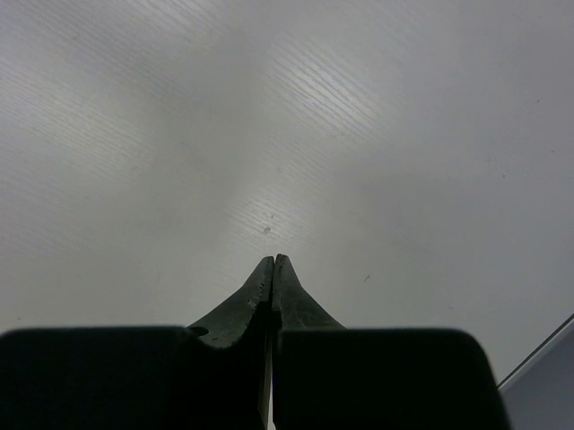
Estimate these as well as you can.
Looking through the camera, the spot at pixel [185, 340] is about 0.035m away.
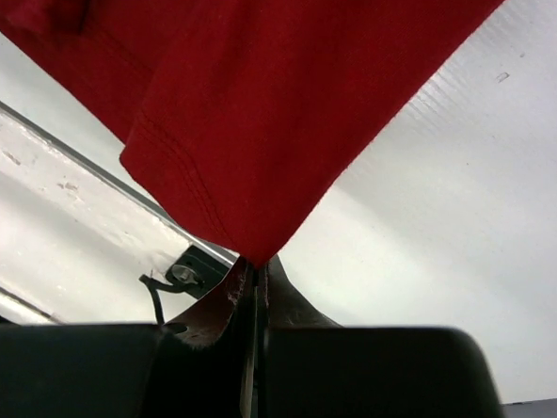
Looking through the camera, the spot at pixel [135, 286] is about 0.449m away.
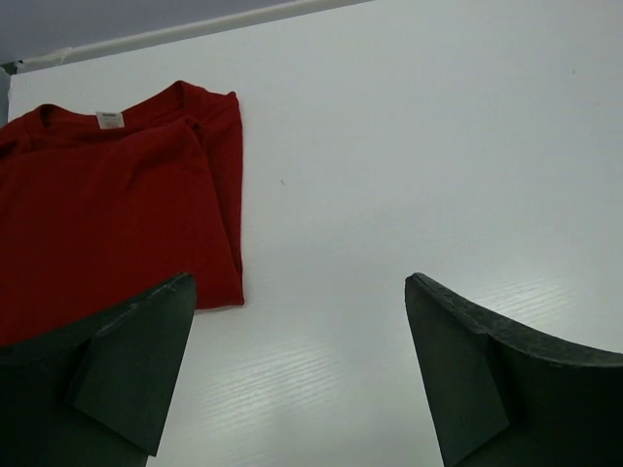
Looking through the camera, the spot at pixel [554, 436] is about 0.062m away.
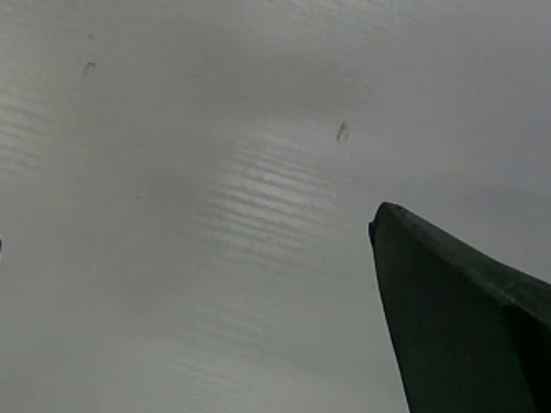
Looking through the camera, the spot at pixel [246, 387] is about 0.268m away.
